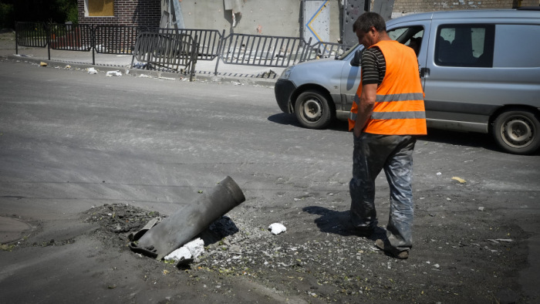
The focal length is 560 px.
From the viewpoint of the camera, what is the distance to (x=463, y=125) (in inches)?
322

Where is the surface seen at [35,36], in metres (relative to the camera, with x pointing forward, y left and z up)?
(21.14, 8.90, 4.38)

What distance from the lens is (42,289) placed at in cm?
375

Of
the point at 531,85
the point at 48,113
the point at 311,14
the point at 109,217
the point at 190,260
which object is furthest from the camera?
the point at 311,14

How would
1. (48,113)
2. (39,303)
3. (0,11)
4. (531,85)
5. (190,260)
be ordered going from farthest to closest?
(0,11)
(48,113)
(531,85)
(190,260)
(39,303)

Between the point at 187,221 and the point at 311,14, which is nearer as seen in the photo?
the point at 187,221

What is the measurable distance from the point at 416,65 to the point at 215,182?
2949 millimetres

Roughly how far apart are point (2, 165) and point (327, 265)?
14.9 ft

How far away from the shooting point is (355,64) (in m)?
8.28

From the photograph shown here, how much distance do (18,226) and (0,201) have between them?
2.81 feet

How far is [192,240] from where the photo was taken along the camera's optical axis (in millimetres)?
4578

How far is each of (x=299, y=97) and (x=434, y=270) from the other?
18.4 feet

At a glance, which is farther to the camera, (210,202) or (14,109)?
(14,109)

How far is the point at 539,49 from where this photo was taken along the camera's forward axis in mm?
7543

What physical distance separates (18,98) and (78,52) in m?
11.5

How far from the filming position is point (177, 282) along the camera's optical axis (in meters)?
3.93

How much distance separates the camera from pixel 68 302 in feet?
11.8

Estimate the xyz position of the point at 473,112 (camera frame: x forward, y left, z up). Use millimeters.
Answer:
(8055, -2944, 575)

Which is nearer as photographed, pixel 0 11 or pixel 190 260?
pixel 190 260

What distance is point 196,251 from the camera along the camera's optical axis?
4.46 metres

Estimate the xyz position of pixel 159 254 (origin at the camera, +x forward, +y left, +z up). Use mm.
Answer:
(4406, 877, -810)

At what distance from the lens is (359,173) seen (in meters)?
4.64

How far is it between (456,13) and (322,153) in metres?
2.96
